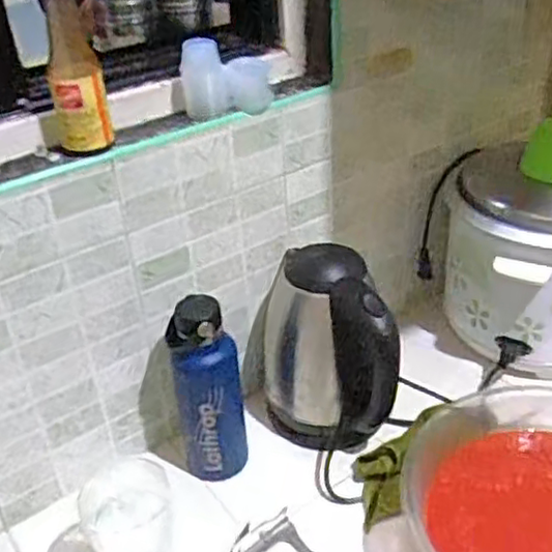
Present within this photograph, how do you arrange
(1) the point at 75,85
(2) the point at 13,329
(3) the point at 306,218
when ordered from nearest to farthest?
(1) the point at 75,85, (2) the point at 13,329, (3) the point at 306,218

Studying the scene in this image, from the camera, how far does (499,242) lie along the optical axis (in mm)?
833

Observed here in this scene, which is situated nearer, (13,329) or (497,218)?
(13,329)

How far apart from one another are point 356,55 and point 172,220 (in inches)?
12.16

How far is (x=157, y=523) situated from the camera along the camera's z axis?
0.730 m

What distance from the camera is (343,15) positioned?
760 millimetres

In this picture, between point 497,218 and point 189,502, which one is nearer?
point 189,502

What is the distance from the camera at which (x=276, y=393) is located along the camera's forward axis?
84.7cm

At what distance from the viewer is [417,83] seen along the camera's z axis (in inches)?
35.38

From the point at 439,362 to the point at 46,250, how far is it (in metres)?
0.563

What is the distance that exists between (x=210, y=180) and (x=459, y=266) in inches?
14.52

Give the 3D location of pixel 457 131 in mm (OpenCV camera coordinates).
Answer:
(266, -213, 1015)

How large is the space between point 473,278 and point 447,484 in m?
0.293

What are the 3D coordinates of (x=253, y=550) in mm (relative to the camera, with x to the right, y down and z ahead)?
(-23, 282, 743)

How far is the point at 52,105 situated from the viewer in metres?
0.658

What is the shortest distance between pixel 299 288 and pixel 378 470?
0.226 meters

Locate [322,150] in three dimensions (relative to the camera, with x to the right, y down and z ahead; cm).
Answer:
(5.5, -14.8, 82.5)

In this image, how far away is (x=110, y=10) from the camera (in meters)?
0.768

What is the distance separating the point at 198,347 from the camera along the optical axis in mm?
731

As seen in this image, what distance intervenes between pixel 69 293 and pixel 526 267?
1.674ft

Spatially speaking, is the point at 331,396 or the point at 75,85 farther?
the point at 331,396

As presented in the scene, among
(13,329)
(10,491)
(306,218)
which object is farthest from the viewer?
(306,218)

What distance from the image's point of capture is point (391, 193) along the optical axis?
3.075ft
